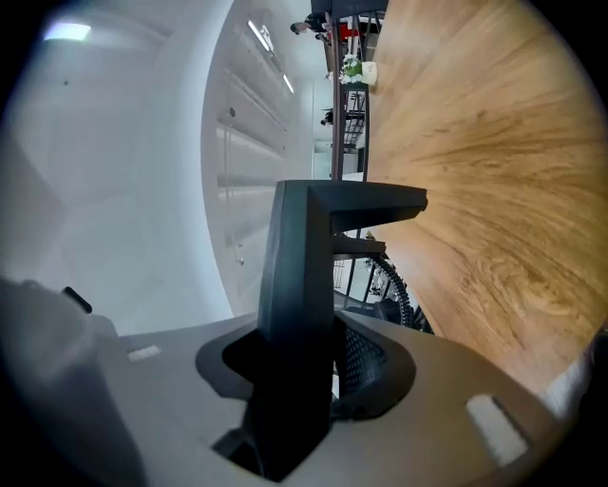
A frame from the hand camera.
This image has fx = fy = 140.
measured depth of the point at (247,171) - 4.08 m.
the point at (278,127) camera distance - 5.45 m.
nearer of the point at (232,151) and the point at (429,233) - The point at (429,233).
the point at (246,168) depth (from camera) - 3.99 m.
